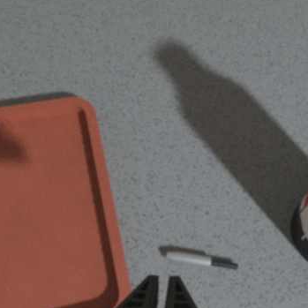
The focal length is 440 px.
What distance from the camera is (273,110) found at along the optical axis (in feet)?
1.134

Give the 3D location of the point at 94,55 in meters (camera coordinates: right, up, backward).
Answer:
(-0.049, 0.082, -0.367)

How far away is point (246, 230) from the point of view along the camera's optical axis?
0.970 ft

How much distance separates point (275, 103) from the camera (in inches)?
13.75

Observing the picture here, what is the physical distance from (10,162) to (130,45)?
0.458ft

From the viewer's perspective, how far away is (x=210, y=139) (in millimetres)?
331

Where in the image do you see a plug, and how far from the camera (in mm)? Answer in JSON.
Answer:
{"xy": [199, 260], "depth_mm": 278}

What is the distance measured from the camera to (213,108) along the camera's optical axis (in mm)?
345

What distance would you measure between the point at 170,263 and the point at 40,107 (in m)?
0.145

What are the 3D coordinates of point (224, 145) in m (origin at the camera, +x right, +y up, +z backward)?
(0.054, 0.007, -0.329)

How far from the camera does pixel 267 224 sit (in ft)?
0.978

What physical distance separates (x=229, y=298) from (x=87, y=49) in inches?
8.95

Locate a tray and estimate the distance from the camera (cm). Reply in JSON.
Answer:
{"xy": [19, 213], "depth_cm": 29.5}

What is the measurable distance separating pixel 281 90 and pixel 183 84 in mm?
83

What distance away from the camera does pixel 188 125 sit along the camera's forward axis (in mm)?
336

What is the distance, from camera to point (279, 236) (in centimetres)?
29.4
